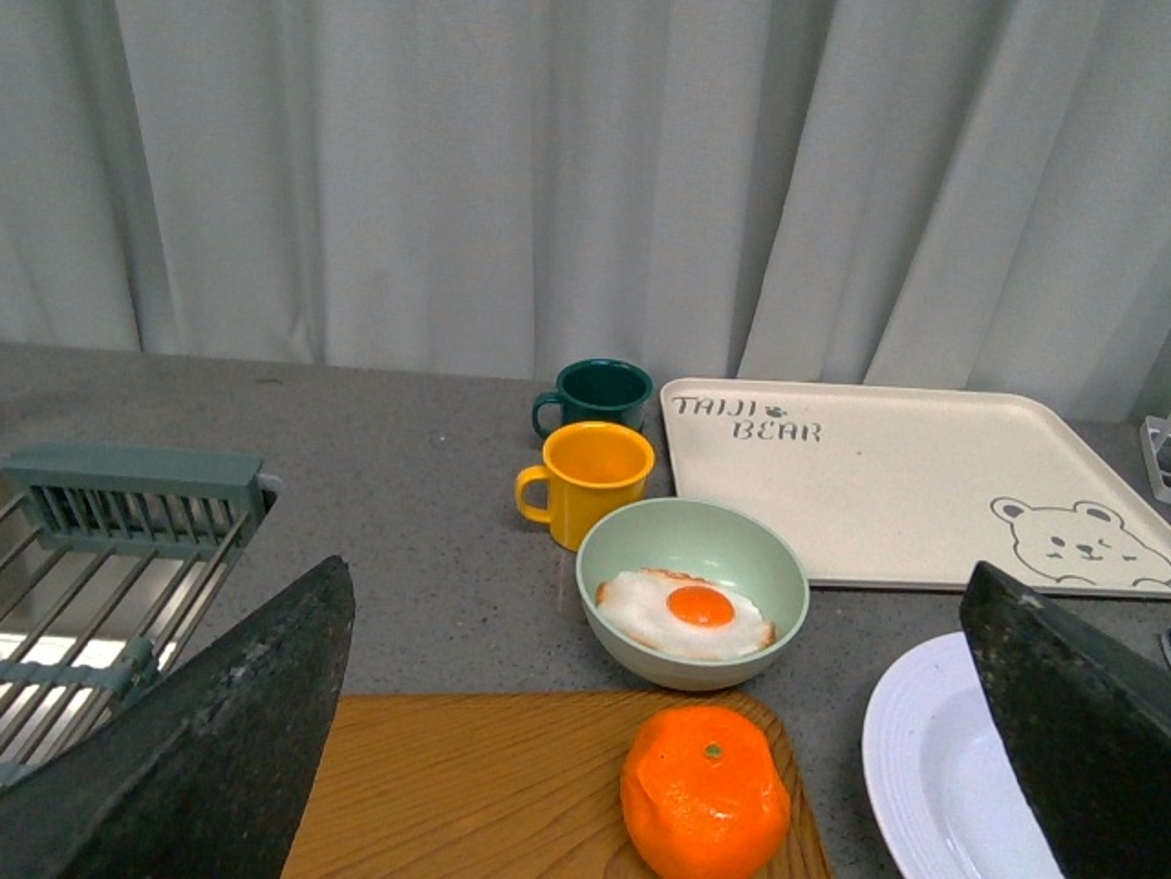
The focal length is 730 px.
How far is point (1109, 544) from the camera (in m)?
0.562
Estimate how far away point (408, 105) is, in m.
0.597
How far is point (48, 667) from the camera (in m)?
0.468
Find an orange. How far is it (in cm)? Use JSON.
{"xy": [705, 790], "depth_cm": 30.2}
